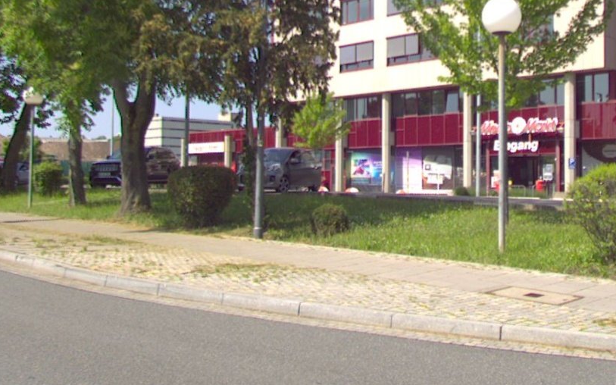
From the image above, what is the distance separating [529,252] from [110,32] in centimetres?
1002

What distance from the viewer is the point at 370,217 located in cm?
1491

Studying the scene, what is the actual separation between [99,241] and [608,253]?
28.8 ft

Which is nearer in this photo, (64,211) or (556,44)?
(556,44)

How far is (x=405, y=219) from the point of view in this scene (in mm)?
14303

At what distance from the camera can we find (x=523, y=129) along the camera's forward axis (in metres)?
44.8

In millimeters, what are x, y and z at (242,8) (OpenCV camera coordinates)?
(-1210, -3411, 14450)

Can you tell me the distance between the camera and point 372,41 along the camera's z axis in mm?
54096

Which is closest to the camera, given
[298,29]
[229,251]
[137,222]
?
[229,251]

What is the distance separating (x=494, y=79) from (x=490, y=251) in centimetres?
298

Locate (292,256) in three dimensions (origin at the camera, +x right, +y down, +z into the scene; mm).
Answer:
(-198, 904, 11192)

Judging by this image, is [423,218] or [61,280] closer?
[61,280]

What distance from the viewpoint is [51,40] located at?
17.7 metres

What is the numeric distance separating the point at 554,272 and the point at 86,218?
1355 cm

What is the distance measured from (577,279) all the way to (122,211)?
580 inches

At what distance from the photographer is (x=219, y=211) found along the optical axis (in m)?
15.8

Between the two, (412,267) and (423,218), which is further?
(423,218)

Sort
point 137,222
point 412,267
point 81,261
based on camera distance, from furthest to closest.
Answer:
point 137,222 > point 81,261 > point 412,267

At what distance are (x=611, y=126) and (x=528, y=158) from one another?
6901 millimetres

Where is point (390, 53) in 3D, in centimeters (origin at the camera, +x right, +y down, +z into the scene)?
(591, -955, 5260)

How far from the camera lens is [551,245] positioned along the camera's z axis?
34.8ft

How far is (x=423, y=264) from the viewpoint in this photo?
1000 centimetres

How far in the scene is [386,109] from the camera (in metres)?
53.7
